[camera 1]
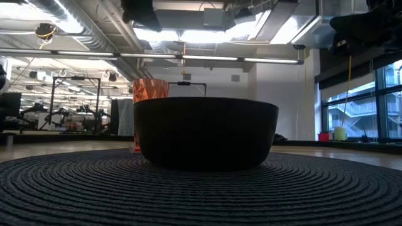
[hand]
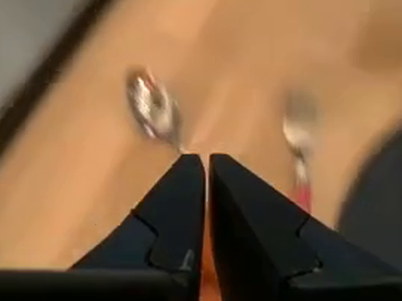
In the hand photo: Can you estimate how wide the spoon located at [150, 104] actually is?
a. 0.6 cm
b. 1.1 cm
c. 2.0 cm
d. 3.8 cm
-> d
